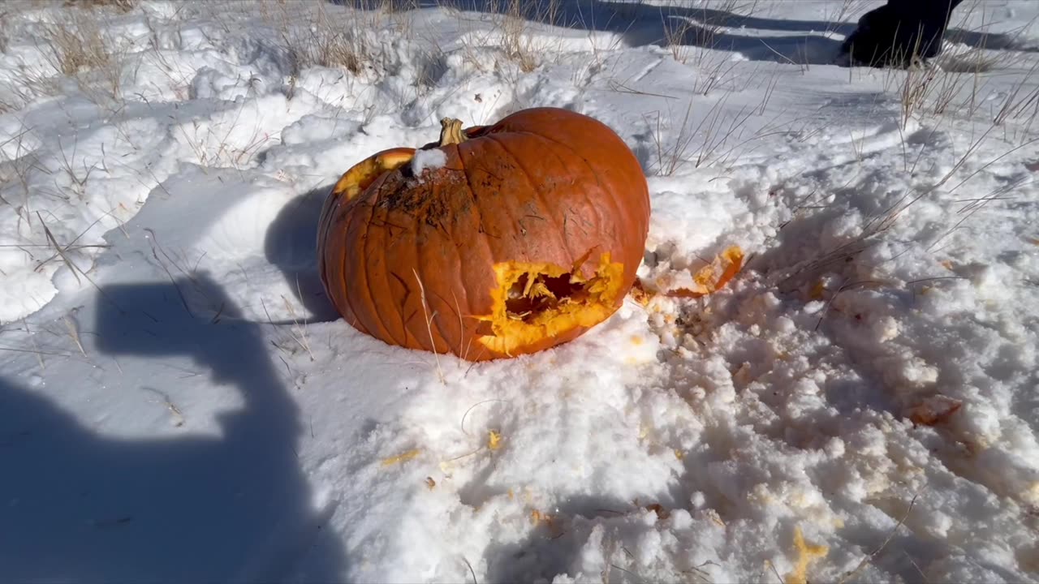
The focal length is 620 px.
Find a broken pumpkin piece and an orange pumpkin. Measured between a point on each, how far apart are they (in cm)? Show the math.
Broken pumpkin piece: pixel (712, 274), depth ≈ 73.8 cm
Orange pumpkin: pixel (489, 236), depth ≈ 60.2 cm
Difference in the image plane ≈ 25.9 cm
Depth difference = 73.8 - 60.2 = 13.6 cm
Distance = √(difference in the image plane² + depth difference²) = √(25.9² + 13.6²) = 29.3 cm
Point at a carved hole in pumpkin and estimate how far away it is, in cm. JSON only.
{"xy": [542, 295], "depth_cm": 66.6}
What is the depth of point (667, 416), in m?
0.608
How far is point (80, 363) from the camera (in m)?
0.644
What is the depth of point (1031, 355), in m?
0.546
